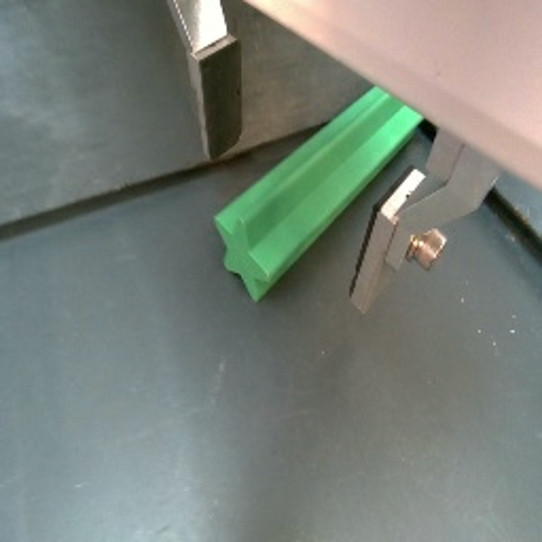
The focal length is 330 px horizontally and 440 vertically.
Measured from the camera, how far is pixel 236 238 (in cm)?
14.3

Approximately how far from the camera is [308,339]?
0.15m

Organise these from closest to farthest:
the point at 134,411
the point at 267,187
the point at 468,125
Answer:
the point at 468,125
the point at 134,411
the point at 267,187

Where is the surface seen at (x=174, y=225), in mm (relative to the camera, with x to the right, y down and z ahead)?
(-47, -19, 175)

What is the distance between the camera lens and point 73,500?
0.11 m

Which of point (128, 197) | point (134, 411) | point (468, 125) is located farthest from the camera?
point (128, 197)

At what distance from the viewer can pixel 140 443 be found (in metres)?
0.12

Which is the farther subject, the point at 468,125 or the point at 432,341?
the point at 432,341

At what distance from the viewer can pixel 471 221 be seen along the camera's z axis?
0.626 ft

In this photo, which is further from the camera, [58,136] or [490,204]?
[490,204]

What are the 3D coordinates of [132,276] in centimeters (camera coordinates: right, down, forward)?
(-6.3, 0.1, 15.8)

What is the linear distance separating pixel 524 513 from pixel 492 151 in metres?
0.12

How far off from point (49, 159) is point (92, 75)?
0.123 feet

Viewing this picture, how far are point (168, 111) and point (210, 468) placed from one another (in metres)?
0.14

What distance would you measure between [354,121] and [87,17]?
5.45 inches

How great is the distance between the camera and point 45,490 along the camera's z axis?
114 mm

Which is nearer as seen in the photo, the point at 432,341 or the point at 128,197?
the point at 432,341

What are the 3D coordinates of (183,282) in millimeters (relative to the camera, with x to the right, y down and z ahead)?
(-39, 3, 158)

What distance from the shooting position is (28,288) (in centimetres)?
15.1

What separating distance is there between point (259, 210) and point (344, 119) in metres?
0.08

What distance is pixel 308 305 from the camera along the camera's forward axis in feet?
0.51

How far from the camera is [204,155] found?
0.609 ft

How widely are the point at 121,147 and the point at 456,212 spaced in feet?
0.51
